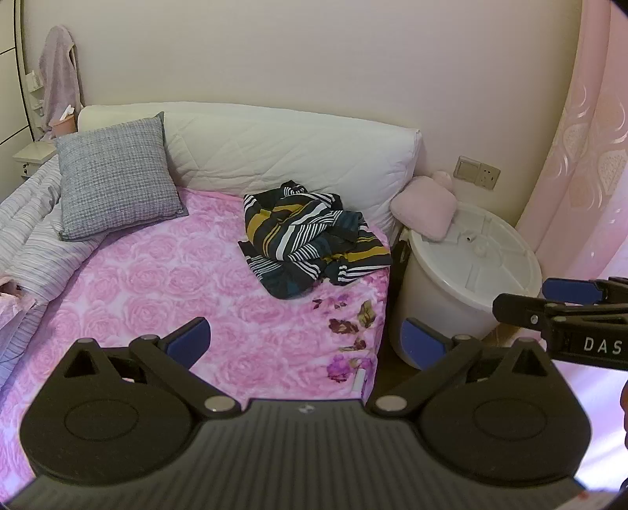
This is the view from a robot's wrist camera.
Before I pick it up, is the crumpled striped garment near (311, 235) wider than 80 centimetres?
nope
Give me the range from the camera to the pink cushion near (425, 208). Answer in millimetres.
828
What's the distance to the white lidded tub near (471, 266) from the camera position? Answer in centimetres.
78.1
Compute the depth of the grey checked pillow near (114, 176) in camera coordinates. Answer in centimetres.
79.0
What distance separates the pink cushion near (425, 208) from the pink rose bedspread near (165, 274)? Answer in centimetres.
76.7
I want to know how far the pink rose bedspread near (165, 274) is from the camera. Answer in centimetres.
73.1
